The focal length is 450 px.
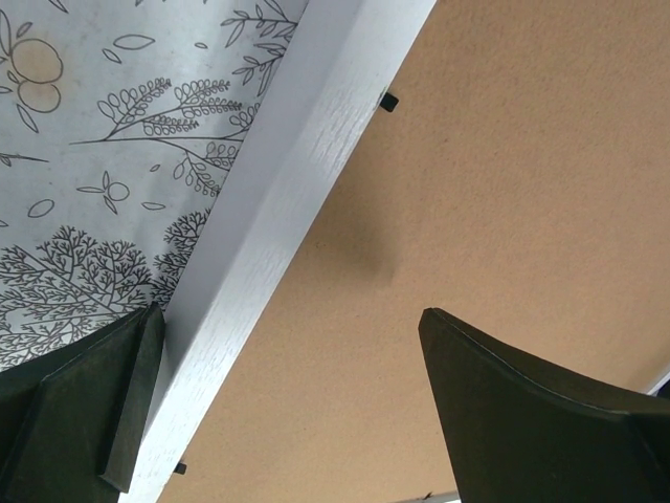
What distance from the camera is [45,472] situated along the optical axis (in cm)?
7.4

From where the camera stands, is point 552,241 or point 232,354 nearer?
point 232,354

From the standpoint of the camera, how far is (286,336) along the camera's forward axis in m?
0.172

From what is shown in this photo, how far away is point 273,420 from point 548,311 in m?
0.161

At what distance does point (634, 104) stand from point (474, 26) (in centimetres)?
10.1

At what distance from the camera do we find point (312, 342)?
181 mm

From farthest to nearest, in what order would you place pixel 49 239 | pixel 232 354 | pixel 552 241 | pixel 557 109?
pixel 552 241
pixel 557 109
pixel 232 354
pixel 49 239

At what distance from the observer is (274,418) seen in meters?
0.195

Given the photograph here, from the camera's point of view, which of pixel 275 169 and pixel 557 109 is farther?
pixel 557 109

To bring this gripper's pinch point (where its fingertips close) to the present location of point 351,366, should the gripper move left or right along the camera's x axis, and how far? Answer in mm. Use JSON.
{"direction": "right", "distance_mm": 21}

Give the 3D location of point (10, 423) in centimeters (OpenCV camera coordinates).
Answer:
(-5.0, 2.7, 6.5)

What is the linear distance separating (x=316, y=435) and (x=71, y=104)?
0.176m

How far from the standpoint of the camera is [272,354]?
173mm

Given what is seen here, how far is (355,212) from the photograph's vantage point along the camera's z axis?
15.9 cm

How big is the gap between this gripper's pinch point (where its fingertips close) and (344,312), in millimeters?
38

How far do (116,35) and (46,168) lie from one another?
1.50 inches

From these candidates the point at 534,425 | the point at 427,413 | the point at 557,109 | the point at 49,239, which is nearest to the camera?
the point at 534,425

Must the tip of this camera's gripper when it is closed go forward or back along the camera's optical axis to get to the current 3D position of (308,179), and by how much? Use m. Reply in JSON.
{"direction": "back", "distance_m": 0.020}

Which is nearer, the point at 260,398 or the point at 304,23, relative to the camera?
the point at 304,23

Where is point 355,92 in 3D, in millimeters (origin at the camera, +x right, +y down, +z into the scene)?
(5, -43, 122)

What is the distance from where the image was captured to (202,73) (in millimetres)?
116

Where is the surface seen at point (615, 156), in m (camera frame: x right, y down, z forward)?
(0.125, -0.042, 0.211)

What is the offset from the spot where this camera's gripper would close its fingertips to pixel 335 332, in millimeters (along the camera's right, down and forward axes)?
(14, 13, 36)

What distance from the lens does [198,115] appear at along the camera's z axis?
0.121m

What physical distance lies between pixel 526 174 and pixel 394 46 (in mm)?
96

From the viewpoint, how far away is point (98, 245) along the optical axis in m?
0.127

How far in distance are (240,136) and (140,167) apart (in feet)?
0.097
